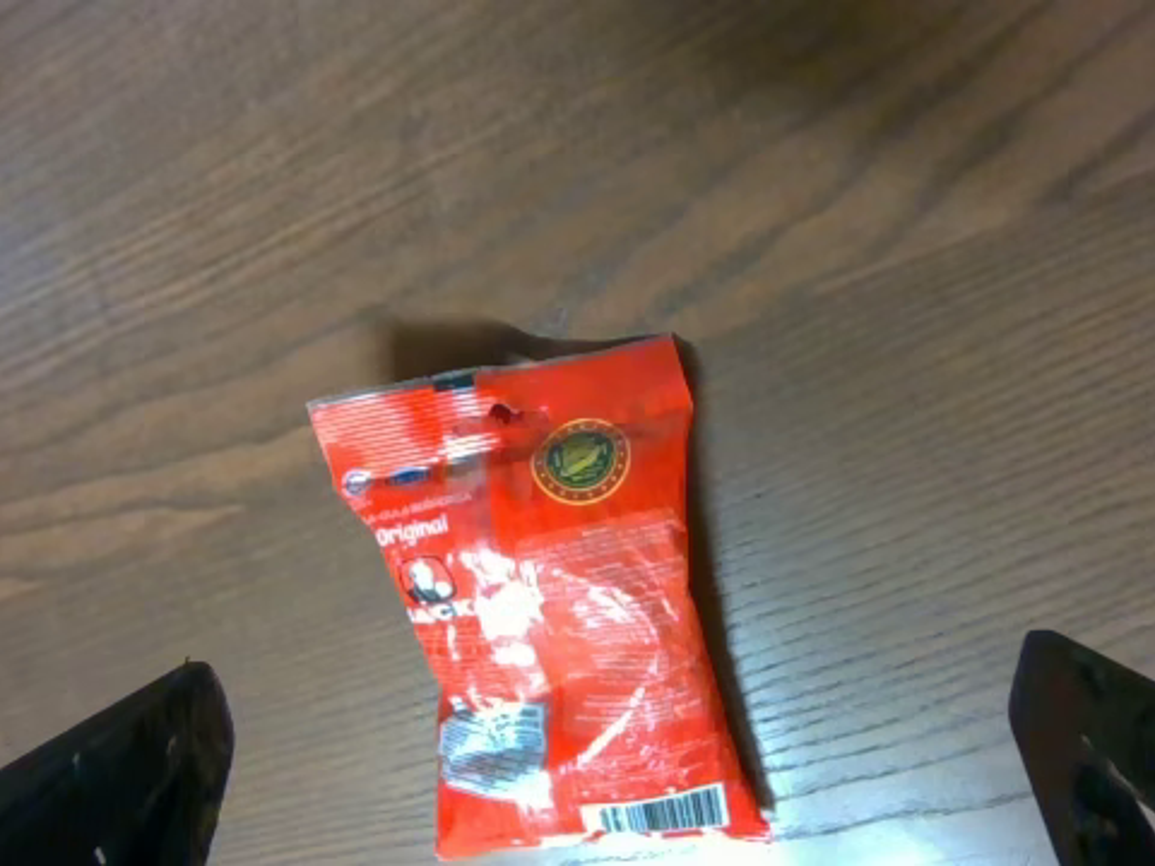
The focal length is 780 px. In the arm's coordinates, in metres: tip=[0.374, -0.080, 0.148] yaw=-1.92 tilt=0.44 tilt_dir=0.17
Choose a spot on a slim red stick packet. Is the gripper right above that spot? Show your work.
Slim red stick packet: at (506, 467)
Going straight down, the gripper lands at: (714, 516)
Offset right in the picture ≈ -0.059 m
Offset up in the picture ≈ 0.017 m
Picture right, in the arm's axes = (cos(yaw), sin(yaw)) = (cos(-1.92), sin(-1.92)) = (-0.342, -0.940)
Picture up, in the arm's axes = (-sin(yaw), cos(yaw)) = (0.940, -0.342)
Move = offset right × picture right + offset up × picture up = -0.059 × (-0.342, -0.940) + 0.017 × (0.940, -0.342) = (0.036, 0.050) m
Goal = tip + move = (0.374, -0.080) + (0.036, 0.050) = (0.410, -0.030) m
Length of the move = √(0.036² + 0.050²) = 0.062 m
Lined up (within 0.02 m)? 0.062 ≥ 0.02, so no
